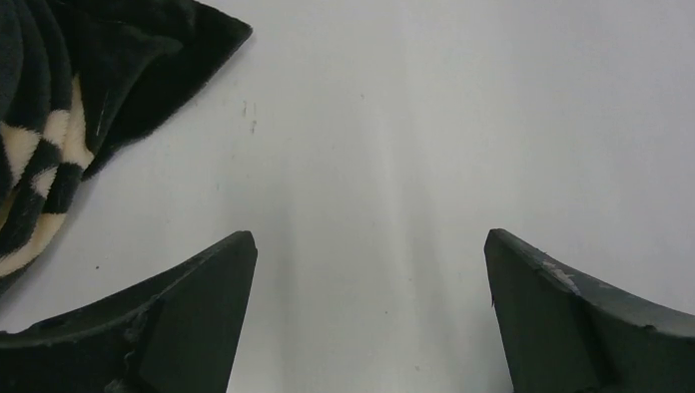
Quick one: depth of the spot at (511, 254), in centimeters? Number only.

11.9

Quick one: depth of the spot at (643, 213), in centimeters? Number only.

36.1

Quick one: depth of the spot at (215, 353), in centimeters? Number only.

11.3

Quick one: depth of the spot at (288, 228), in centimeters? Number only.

29.5

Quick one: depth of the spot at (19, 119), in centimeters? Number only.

24.4

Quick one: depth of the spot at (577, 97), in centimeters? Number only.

39.2

